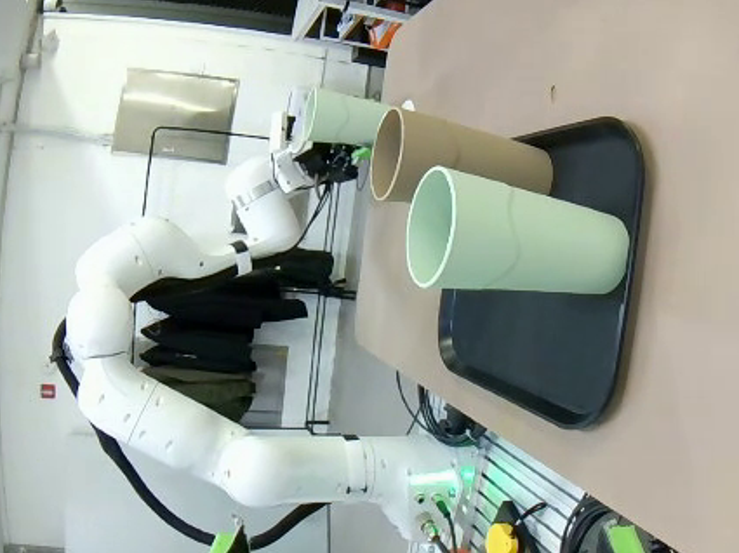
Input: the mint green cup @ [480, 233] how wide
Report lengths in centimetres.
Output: ~7.1 cm
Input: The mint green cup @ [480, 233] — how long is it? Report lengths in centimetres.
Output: ~17.1 cm
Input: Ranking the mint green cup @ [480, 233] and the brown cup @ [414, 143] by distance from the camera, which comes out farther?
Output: The brown cup
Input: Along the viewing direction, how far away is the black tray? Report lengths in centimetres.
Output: ~59.4 cm
